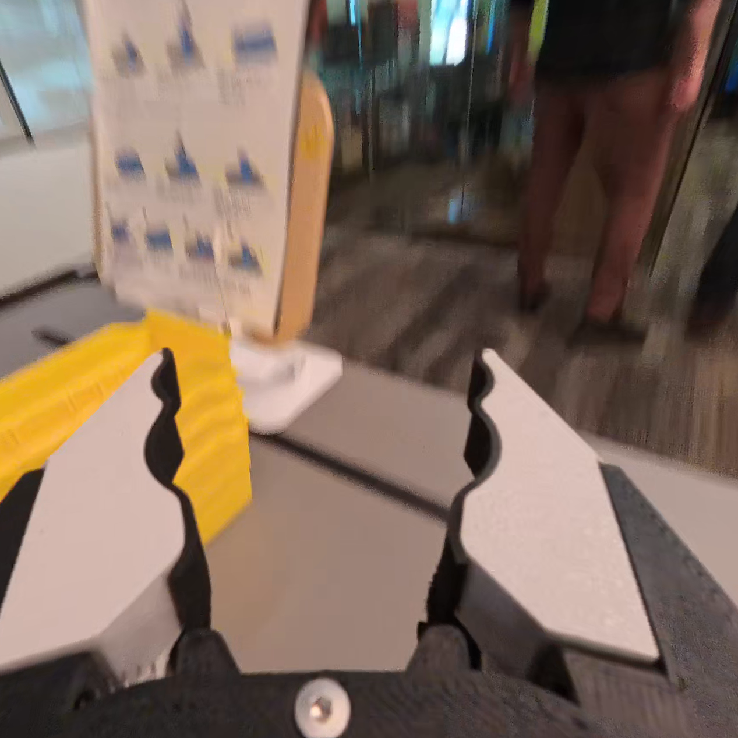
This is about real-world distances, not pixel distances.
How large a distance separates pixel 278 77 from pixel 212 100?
7.9 cm

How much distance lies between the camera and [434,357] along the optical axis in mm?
1973

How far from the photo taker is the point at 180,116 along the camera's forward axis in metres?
0.45

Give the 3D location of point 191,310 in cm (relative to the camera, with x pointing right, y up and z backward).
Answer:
(-19.1, 6.1, -48.8)

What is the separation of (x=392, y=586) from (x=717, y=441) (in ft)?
5.05

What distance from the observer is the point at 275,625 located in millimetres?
351

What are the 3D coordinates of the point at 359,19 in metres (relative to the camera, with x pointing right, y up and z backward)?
(-0.110, 3.001, -4.159)

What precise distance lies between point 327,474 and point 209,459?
0.15 meters

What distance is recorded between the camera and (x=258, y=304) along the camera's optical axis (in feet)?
1.46

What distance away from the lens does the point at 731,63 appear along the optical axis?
2.32 meters

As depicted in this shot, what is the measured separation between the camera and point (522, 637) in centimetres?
6.4

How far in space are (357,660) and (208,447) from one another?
194 mm

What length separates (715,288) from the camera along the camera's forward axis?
6.318 feet

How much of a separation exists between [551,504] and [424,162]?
554.1 centimetres

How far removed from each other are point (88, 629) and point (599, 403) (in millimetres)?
1828

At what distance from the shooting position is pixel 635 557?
0.241 ft

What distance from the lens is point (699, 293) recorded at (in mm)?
1985

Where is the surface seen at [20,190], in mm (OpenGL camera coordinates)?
(-2071, 1047, -2636)
